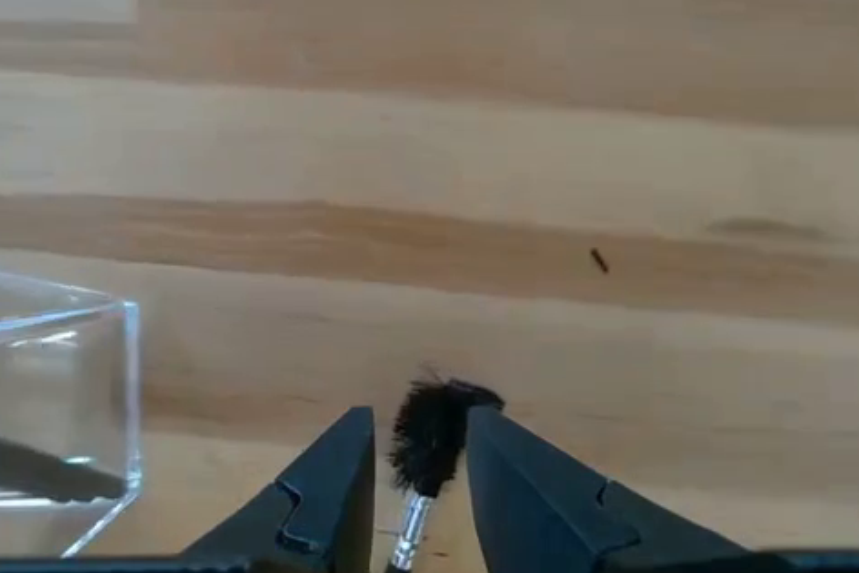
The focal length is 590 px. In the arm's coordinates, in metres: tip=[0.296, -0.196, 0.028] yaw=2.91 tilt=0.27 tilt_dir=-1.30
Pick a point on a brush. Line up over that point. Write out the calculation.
Brush: at (428, 437)
Spot straight below the gripper: (436, 387)
Offset right in the picture ≈ -0.002 m
Offset up in the picture ≈ -0.013 m
Picture right, in the arm's axes = (cos(yaw), sin(yaw)) = (cos(2.91), sin(2.91)) = (-0.973, 0.230)
Picture up, in the arm's axes = (-sin(yaw), cos(yaw)) = (-0.230, -0.973)
Move = offset right × picture right + offset up × picture up = -0.002 × (-0.973, 0.230) + (-0.013) × (-0.230, -0.973) = (0.005, 0.012) m
New position = tip + move = (0.296, -0.196) + (0.005, 0.012) = (0.301, -0.184) m
Length of the move = √(0.005² + 0.012²) = 0.013 m
Already lined up (within 0.02 m)? 0.013 < 0.02, so yes
